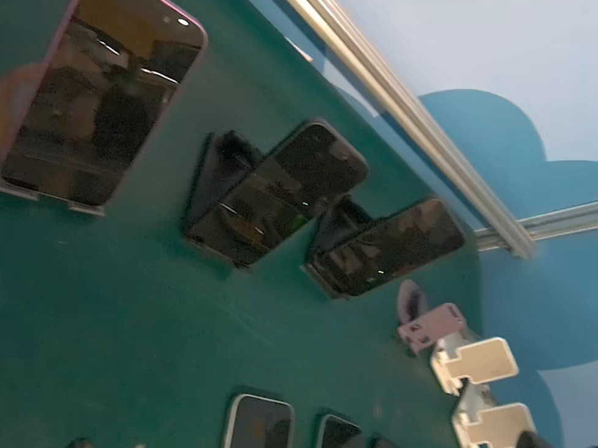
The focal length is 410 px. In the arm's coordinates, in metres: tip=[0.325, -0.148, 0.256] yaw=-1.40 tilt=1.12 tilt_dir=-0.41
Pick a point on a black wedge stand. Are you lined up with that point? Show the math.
Black wedge stand: pixel (222, 171)
Going straight down, the gripper lands at: (1, 400)
Gap right in the image ≈ 0.133 m
Gap up in the image ≈ 0.180 m
Image right, in the arm's axes = (cos(yaw), sin(yaw)) = (cos(-1.40), sin(-1.40)) = (0.170, -0.985)
Image up, in the arm's axes = (-sin(yaw), cos(yaw)) = (0.985, 0.170)
Move = gap right * image right + gap up * image up = 0.133 * (0.170, -0.985) + 0.180 * (0.985, 0.170) = (0.200, -0.100) m
Target = tip + move = (0.325, -0.148) + (0.200, -0.100) = (0.525, -0.248) m
Distance to move = sqrt(0.200^2 + (-0.100)^2) = 0.224 m
Lined up (within 0.02 m)? 0.224 >= 0.02, so no
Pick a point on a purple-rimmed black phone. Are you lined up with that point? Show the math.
Purple-rimmed black phone: pixel (107, 89)
Going straight down, the gripper lands at: (1, 400)
Gap right in the image ≈ -0.009 m, ignoring height (the point only appears right of the landing spot because of the viewpoint)
Gap up in the image ≈ 0.153 m
Image right, in the arm's axes = (cos(yaw), sin(yaw)) = (cos(-1.40), sin(-1.40)) = (0.170, -0.985)
Image up, in the arm's axes = (-sin(yaw), cos(yaw)) = (0.985, 0.170)
Move = gap right * image right + gap up * image up = -0.009 * (0.170, -0.985) + 0.153 * (0.985, 0.170) = (0.149, 0.035) m
Target = tip + move = (0.325, -0.148) + (0.149, 0.035) = (0.474, -0.113) m
Distance to move = sqrt(0.149^2 + 0.035^2) = 0.153 m
Lined up (within 0.02 m)? 0.153 >= 0.02, so no
